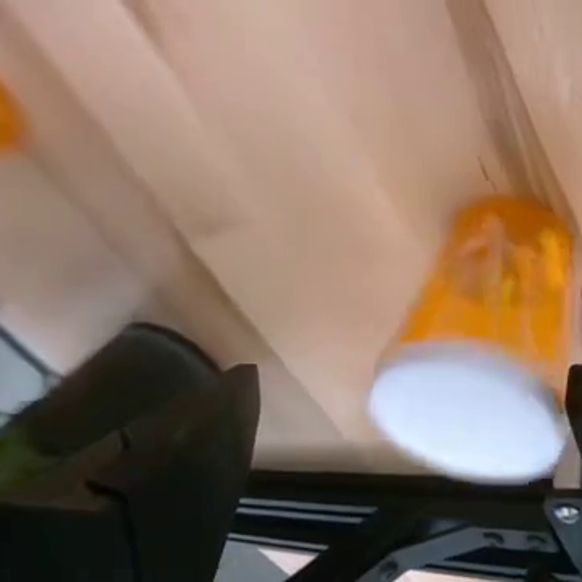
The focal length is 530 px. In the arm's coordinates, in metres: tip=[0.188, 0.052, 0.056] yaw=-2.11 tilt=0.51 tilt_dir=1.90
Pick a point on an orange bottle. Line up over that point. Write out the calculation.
Orange bottle: pixel (477, 332)
Going straight down, the gripper lands at: (420, 382)
Error right in the image ≈ 0.009 m
Error up in the image ≈ 0.011 m
Image right, in the arm's axes = (cos(yaw), sin(yaw)) = (cos(-2.11), sin(-2.11)) = (-0.513, -0.858)
Image up, in the arm's axes = (-sin(yaw), cos(yaw)) = (0.858, -0.513)
Move = error right · image right + error up · image up = 0.009 · (-0.513, -0.858) + 0.011 · (0.858, -0.513) = (0.005, -0.013) m
Goal = tip + move = (0.188, 0.052) + (0.005, -0.013) = (0.193, 0.039) m
Length of the move = √(0.005² + (-0.013)²) = 0.014 m
Lined up before the move (within 0.02 m)? 0.014 < 0.02, so yes
